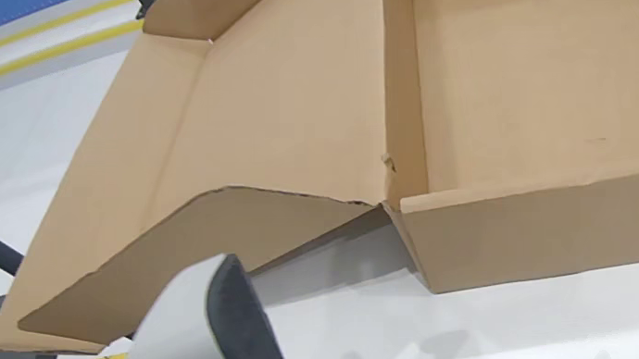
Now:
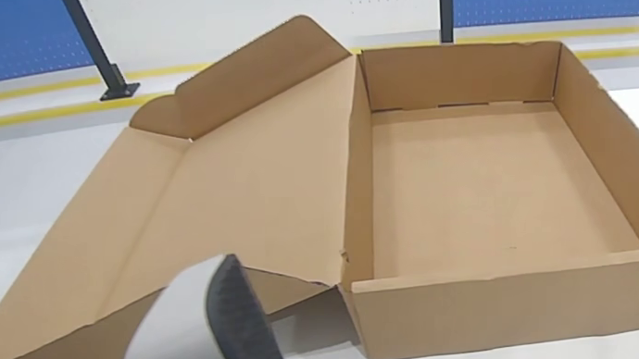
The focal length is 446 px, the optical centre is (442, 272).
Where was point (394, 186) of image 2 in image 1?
[445, 71]
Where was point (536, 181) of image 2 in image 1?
[628, 48]
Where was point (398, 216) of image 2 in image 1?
[453, 108]
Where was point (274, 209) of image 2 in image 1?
[300, 112]
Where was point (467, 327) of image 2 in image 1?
[550, 246]
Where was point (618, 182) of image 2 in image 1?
out of view
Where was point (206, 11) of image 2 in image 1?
out of view
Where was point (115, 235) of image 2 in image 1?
[141, 160]
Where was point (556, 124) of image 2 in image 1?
out of view
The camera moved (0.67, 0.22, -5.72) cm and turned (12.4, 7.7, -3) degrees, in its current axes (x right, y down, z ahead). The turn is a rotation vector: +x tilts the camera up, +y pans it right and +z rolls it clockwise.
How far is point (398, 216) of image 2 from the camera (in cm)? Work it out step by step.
Same point in image 1: (453, 108)
Lens distortion: small
Without the rotation = (453, 108) rotated by (-12.4, -7.7, 3) degrees = (399, 210)
Shift in y = 210 - 216 = -6 px, too small to triangulate
Depth by eye: about 37.5 cm
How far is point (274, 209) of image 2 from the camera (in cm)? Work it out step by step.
Same point in image 1: (300, 112)
Lens distortion: small
Without the rotation = (300, 112) rotated by (-12.4, -7.7, 3) degrees = (247, 201)
Shift in x = 247 - 274 = -27 px
Pixels from centre = 247 - 442 = -195 px
Depth = (focal length * move right - pixels from centre * move ahead) / shift = (446 * 0.67 - (-195) * (-5.72)) / (-27) = (298.82 - 1115.4) / (-27) = -816.58 / (-27) = 30.2 cm
